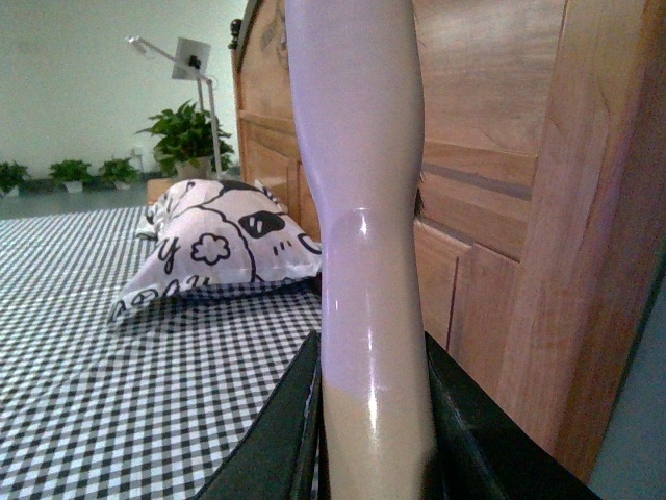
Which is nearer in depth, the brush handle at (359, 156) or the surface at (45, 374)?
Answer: brush handle at (359, 156)
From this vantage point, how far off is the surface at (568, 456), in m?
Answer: 0.375
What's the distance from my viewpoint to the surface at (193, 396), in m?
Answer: 0.565
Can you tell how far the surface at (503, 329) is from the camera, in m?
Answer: 0.385
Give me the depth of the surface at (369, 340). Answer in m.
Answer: 0.083
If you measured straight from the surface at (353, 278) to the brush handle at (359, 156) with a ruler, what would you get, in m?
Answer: 0.031
